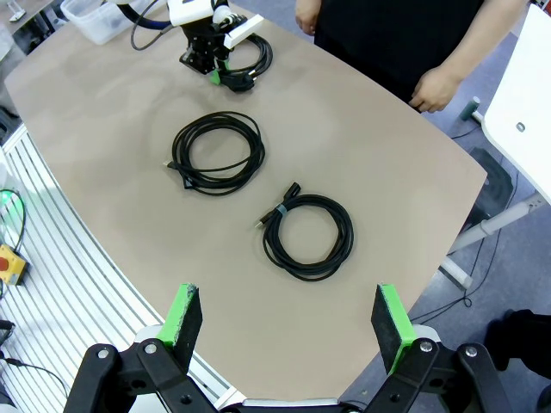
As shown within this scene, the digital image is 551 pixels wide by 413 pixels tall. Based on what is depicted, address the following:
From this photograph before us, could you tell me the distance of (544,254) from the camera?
1.317m

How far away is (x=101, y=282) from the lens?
0.603m

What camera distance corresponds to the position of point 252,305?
455 mm

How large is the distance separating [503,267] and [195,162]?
1581 millimetres

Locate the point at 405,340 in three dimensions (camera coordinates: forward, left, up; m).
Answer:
(0.098, -0.046, -0.045)

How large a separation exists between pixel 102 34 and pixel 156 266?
0.609 meters

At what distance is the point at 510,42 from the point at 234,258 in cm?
313.1

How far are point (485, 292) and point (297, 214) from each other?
4.342ft

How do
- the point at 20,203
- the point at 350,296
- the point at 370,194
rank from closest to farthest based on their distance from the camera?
the point at 350,296 → the point at 370,194 → the point at 20,203

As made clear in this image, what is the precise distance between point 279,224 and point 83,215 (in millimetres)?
361

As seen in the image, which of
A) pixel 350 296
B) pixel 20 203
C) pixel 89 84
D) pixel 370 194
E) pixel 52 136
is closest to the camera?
pixel 350 296

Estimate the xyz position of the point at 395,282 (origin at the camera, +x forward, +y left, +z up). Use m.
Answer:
(0.465, -0.191, -0.109)

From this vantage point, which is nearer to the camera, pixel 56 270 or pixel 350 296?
pixel 350 296

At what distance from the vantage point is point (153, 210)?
501mm

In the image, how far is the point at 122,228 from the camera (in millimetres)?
491

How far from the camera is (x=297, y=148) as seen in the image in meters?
0.537

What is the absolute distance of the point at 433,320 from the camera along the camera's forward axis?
1.241 metres

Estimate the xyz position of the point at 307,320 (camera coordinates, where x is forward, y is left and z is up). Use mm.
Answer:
(448, -48, -159)

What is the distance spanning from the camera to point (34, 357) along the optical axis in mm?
539

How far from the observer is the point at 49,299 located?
58.7 centimetres

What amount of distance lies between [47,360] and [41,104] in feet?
2.056

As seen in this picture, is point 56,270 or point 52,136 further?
point 56,270
